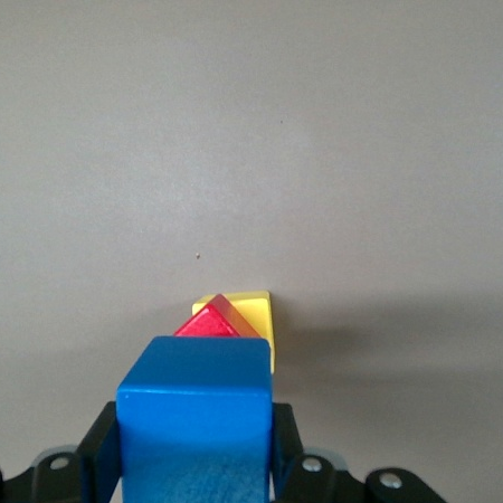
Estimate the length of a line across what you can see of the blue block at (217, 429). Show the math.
Real size ≈ 4.8 cm
Edge pixels: (119, 428), (271, 431)
Apparent size = √((271 − 119)² + (431 − 428)²) = 152 px
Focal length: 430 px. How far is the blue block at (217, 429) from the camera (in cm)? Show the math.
Distance = focal length × real size / apparent size = 430 × 4.8 / 152 = 13.6 cm
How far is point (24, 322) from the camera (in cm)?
34.0
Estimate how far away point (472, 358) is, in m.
0.309
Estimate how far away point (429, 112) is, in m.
0.301
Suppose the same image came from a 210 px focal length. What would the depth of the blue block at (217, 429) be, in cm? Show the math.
Distance = focal length × real size / apparent size = 210 × 4.8 / 152 = 6.6 cm
